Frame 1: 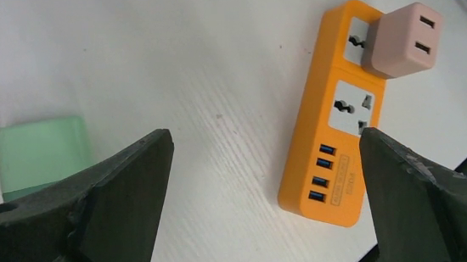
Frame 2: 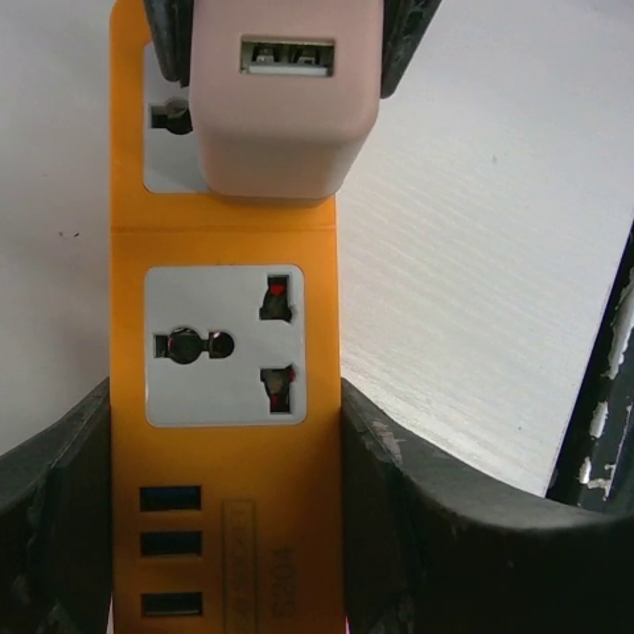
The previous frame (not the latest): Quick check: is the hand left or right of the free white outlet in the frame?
left
